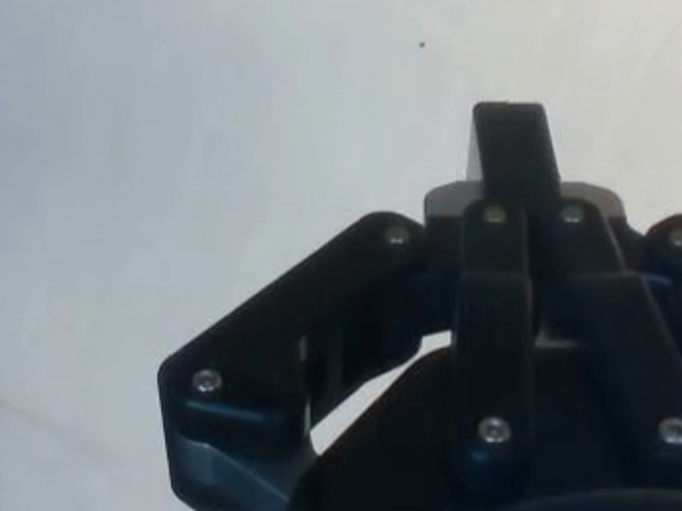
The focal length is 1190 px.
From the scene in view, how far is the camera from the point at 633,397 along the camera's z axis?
0.446 feet

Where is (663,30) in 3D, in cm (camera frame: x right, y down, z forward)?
(12.0, -8.3, 45.5)

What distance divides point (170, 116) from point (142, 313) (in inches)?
4.65

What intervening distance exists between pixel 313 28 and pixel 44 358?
0.800 ft

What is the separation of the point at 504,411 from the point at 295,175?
38.8cm

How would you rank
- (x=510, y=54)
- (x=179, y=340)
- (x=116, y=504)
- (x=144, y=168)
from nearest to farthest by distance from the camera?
(x=510, y=54) → (x=144, y=168) → (x=179, y=340) → (x=116, y=504)

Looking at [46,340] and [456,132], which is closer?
[456,132]

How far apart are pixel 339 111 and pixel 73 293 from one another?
0.173 m

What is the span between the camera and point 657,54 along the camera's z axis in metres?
0.461

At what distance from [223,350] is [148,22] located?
1.111 feet

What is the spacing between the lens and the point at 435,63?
474 mm

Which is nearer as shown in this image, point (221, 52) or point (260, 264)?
point (221, 52)

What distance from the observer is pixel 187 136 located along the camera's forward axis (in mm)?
511

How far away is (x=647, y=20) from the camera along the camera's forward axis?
0.454 meters

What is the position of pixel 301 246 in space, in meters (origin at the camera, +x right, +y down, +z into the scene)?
(-0.018, -0.004, 0.543)

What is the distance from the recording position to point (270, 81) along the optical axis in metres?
0.488

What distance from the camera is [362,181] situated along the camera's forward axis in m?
0.515

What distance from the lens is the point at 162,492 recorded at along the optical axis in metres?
0.672

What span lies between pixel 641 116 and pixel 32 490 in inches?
16.09

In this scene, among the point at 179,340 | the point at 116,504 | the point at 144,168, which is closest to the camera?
the point at 144,168

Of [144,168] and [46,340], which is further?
[46,340]

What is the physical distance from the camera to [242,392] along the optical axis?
0.508 ft

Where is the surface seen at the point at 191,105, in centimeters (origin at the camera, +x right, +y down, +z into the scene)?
(-6.2, -6.2, 50.0)
